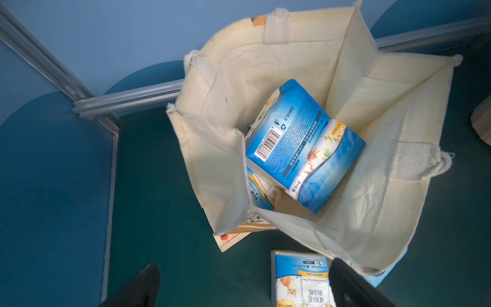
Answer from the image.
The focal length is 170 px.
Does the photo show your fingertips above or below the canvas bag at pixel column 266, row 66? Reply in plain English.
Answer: In the photo, the fingertips are below the canvas bag at pixel column 266, row 66.
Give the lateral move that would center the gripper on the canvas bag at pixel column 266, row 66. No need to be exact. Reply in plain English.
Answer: It comes to 35 millimetres to the right.
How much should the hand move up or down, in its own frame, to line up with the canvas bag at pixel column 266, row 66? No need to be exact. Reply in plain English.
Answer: That's 90 millimetres up, gripper frame.
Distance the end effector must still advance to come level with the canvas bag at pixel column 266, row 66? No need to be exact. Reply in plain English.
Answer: It's 230 millimetres.
